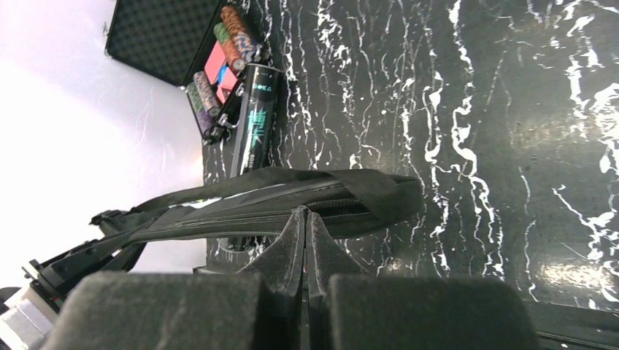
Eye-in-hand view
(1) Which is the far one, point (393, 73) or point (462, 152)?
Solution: Point (393, 73).
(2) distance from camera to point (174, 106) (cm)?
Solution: 92.0 centimeters.
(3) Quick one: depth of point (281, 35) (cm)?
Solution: 65.4 centimeters.
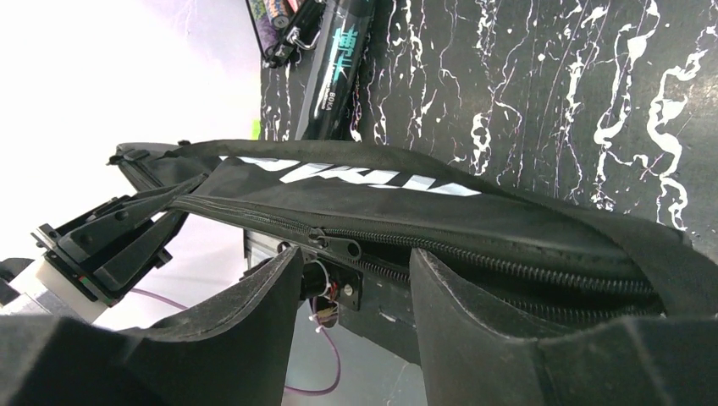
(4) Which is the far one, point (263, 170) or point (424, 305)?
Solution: Point (263, 170).
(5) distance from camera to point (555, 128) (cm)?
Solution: 36.6 centimeters.
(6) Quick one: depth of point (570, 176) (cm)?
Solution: 36.0 centimeters.
